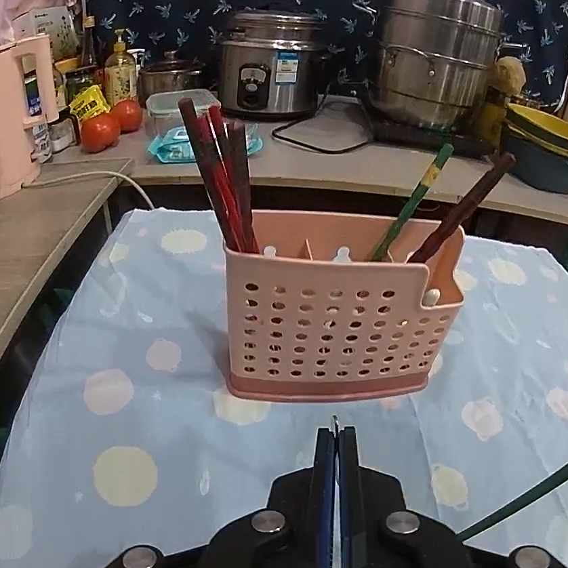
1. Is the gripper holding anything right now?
No, nothing
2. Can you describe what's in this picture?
A pink perforated holder with chopsticks in it stands on a light blue cloth with pale spots, in front of a gripper and a counter with pots, tomatoes and bottles.
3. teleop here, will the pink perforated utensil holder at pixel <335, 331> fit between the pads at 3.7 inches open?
No
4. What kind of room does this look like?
It looks like a kitchen, with cookware and food on a counter in the background.
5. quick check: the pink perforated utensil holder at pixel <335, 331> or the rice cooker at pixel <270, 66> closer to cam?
pink perforated utensil holder
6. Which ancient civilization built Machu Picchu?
The Inca
